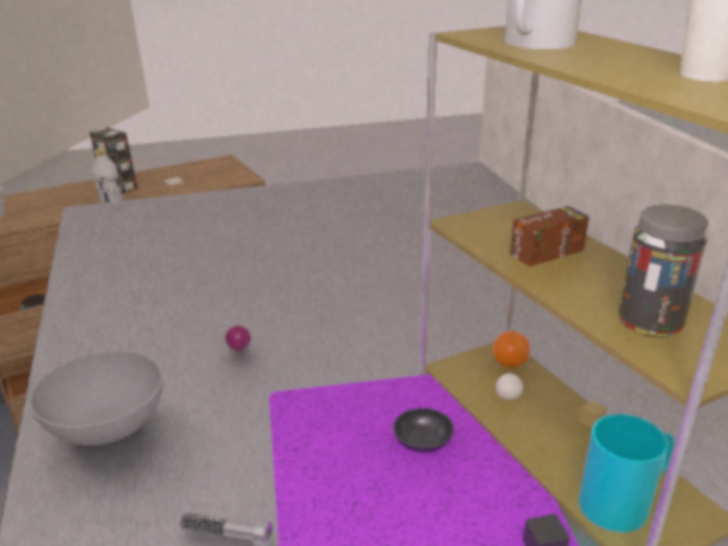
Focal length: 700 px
* **point-to-point distance the bolt near x=229, y=528–the mug near x=543, y=4 (cm):** 69
* **depth gap the bolt near x=229, y=528 vs the jar near x=663, y=269 (cm):** 13
* **distant one of the cup near x=722, y=12, the surface at x=675, y=417:** surface at x=675, y=417
* **foreground pick, the mug near x=543, y=4 vs the surface at x=449, y=378:** mug near x=543, y=4
* **depth to the surface at x=621, y=276 (cm):** 85
* **closer to camera (the surface at x=506, y=56 vs the surface at x=380, y=471):** surface at x=506, y=56
